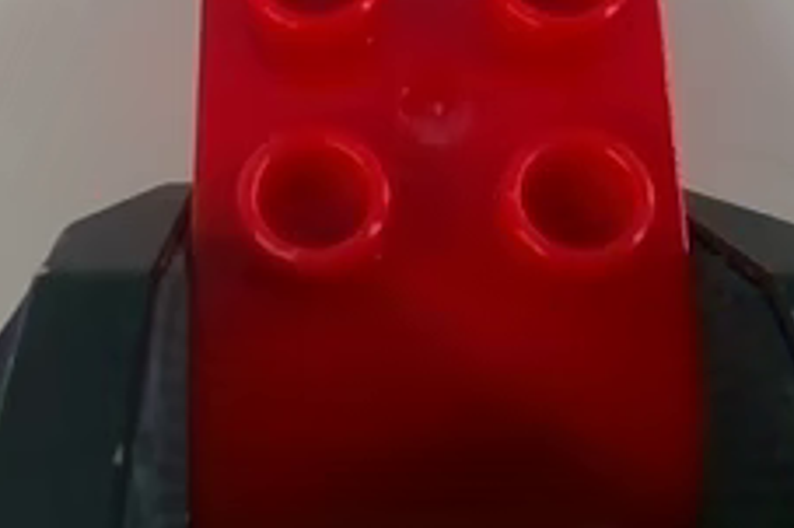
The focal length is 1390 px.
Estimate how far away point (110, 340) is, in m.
0.072
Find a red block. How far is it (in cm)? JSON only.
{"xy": [431, 222], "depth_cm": 8.5}
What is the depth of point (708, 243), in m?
0.087
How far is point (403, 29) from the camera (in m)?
0.091
